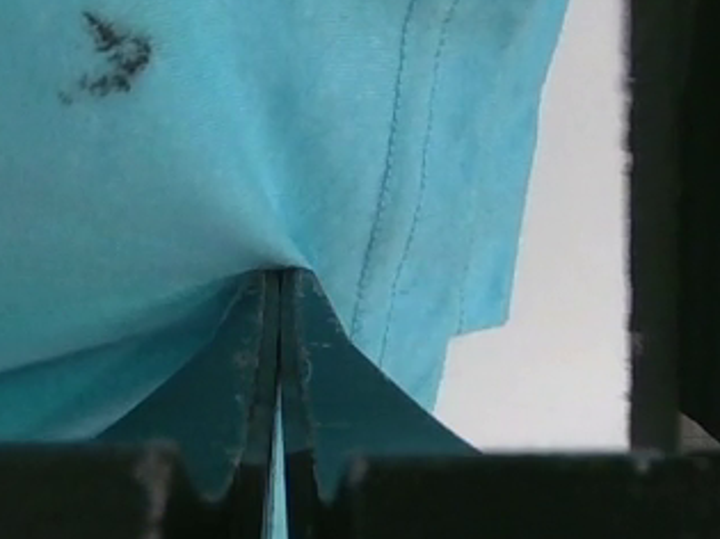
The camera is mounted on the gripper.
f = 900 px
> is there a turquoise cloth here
Yes
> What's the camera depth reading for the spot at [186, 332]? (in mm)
137
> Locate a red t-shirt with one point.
Not in the image
